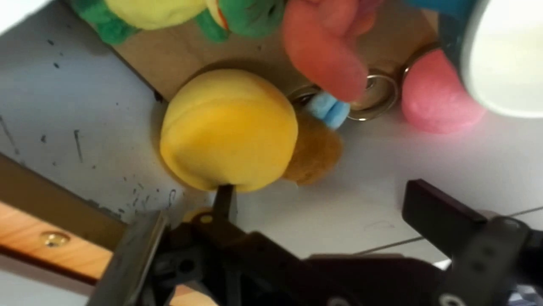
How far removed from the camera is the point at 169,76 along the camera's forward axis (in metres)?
0.159

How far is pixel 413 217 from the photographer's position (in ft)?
0.464

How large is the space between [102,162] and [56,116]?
22mm

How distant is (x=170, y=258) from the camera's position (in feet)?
0.317

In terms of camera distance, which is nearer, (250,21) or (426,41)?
(250,21)

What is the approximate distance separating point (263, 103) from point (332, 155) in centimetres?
5.3

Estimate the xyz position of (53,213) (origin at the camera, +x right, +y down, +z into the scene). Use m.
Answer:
(-0.066, 0.018, 0.094)

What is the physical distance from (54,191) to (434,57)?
174 millimetres

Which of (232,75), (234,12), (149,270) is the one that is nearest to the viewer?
(149,270)

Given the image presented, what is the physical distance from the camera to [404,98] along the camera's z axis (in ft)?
0.559

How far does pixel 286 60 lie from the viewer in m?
0.160

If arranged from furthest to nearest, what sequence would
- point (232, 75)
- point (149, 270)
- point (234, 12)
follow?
1. point (232, 75)
2. point (234, 12)
3. point (149, 270)

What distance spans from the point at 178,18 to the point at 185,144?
5.4 centimetres

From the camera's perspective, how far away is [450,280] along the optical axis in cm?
7.6

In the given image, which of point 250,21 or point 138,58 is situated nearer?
point 250,21

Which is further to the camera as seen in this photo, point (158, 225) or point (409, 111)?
point (409, 111)

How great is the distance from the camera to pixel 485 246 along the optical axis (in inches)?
3.50

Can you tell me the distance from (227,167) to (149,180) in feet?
0.114

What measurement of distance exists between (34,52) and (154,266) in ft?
0.273

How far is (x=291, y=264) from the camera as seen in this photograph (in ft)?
0.266

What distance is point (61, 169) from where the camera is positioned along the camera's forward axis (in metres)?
0.100

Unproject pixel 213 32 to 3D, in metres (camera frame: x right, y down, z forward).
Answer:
(-0.023, -0.049, 0.124)

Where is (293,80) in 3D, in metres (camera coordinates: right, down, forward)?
(0.012, -0.040, 0.170)
